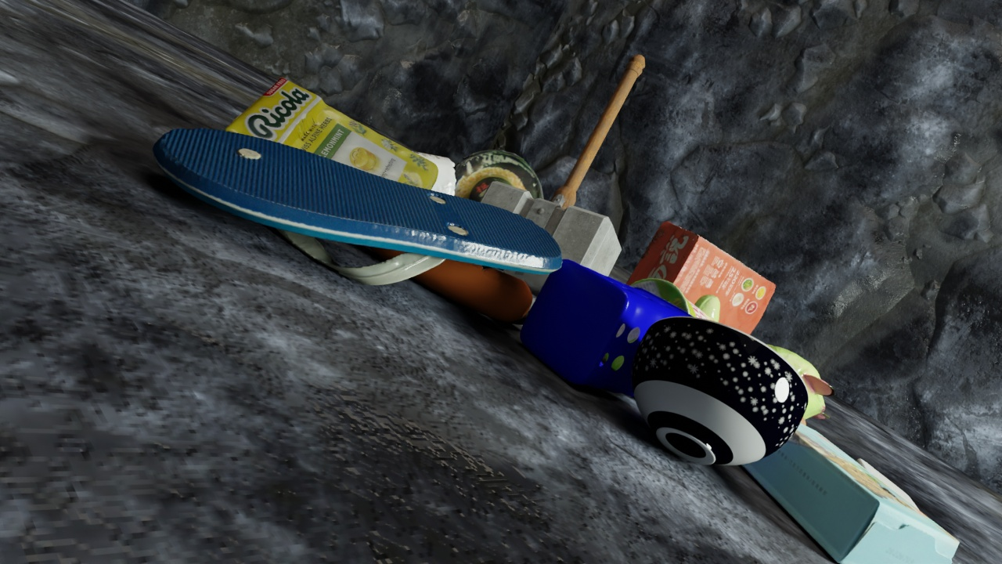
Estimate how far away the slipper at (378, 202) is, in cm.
51.0
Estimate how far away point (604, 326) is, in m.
0.544
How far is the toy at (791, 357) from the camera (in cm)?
90.2
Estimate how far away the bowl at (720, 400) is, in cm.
50.0
